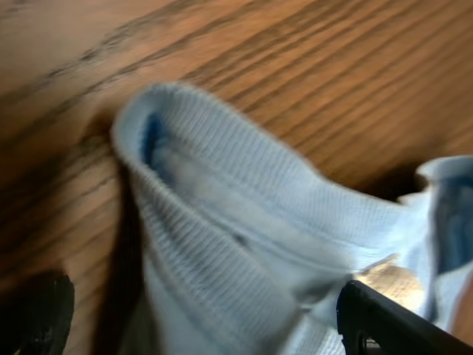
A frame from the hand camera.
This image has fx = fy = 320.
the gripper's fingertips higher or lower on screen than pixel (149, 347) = higher
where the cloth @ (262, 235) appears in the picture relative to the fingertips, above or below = above
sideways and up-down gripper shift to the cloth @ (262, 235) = right: 2.0 cm / up: 0.6 cm
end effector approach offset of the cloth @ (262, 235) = 2.1 cm
